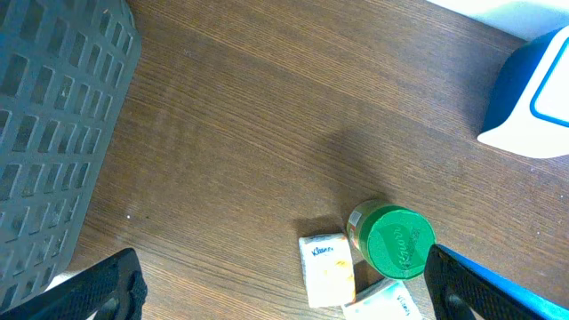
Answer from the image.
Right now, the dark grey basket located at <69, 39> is twenty-four centimetres from the gripper tips.
